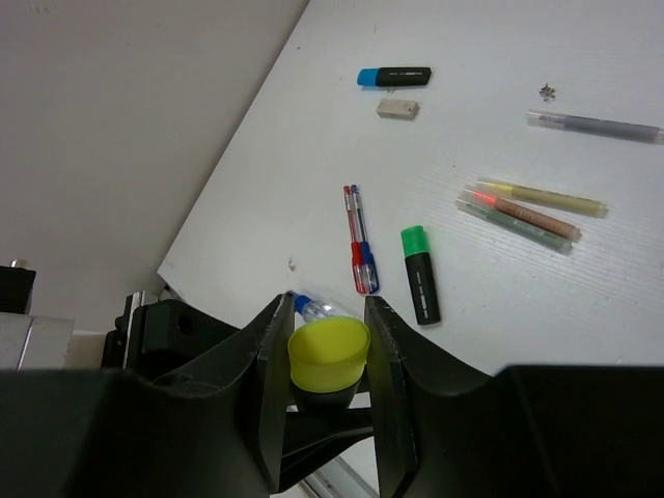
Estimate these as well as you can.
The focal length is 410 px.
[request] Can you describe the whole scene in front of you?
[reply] I'm looking down at a white tabletop with pens, highlighters and a small pale eraser scattered across it. My black gripper is at the bottom of the view, with a yellow-capped object between its fingers. A plain grey area lies beyond the table's edge on the left.
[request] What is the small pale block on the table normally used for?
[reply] It looks like an eraser, which is used for rubbing out pencil marks.
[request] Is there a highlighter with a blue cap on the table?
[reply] Yes, a black highlighter with a blue cap is lying near the top of the view.
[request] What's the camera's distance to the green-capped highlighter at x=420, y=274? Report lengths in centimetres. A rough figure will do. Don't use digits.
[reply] Forty-two centimetres.
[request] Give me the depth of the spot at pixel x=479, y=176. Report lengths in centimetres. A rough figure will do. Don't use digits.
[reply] Forty-four centimetres.
